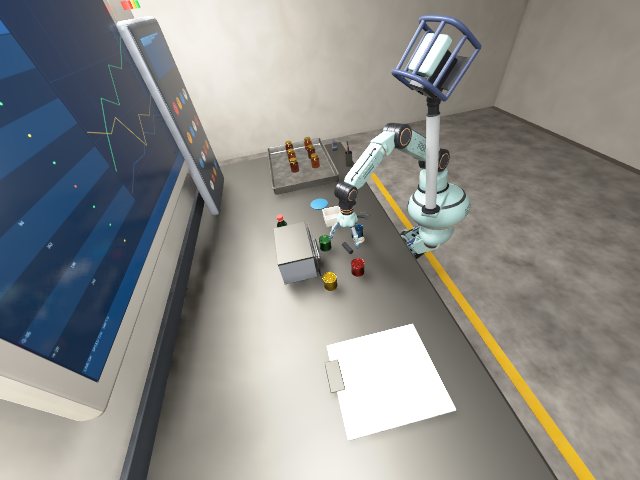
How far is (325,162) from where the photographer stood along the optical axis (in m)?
1.983

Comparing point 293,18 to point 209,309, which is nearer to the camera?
point 209,309

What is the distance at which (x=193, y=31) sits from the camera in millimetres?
3091

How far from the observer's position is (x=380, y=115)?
4.221m

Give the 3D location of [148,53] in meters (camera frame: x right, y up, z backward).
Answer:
(-0.743, 0.808, -1.121)

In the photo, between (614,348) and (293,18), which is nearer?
(614,348)

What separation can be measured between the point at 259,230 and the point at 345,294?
2.180 ft

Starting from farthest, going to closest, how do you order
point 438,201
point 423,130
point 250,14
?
point 423,130 > point 250,14 > point 438,201

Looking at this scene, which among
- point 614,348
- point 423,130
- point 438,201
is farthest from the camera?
point 423,130

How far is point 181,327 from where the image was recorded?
1.107 meters

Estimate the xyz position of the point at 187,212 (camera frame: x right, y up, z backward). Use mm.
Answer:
(-777, 161, -1516)

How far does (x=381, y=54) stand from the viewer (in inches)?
143.41

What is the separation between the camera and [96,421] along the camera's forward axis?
667 mm

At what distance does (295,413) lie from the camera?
0.834 meters

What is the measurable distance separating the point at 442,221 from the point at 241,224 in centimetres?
115.7

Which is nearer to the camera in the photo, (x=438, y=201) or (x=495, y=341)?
(x=438, y=201)

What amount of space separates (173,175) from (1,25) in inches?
26.20

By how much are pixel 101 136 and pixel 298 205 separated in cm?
101.3

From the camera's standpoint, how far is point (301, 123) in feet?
13.305

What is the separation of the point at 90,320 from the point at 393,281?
101.8 centimetres

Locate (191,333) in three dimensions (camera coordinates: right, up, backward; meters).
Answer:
(-0.537, -0.391, -1.081)

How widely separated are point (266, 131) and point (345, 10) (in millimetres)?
1833

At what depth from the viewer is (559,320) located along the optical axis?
5.864 ft
